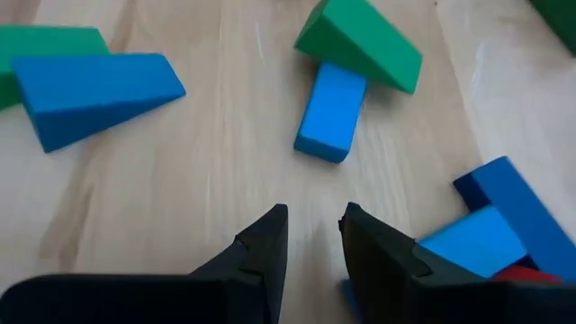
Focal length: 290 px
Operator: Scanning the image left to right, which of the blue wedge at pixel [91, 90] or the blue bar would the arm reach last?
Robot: The blue bar
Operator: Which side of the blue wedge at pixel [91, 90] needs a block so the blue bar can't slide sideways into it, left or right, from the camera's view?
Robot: Right
